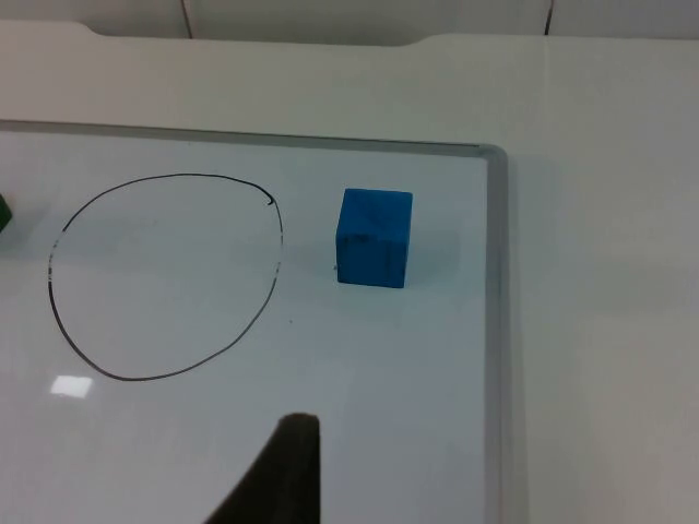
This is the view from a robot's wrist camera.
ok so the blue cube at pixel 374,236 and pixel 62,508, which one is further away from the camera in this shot the blue cube at pixel 374,236
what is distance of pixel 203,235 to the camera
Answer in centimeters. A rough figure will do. Looks like 52 centimeters.
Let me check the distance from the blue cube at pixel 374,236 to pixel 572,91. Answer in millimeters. ~314 millimeters
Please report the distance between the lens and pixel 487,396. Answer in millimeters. It's roughly 417 millimeters from the lens.
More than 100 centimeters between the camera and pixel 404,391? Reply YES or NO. NO.
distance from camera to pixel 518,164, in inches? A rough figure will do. 22 inches.
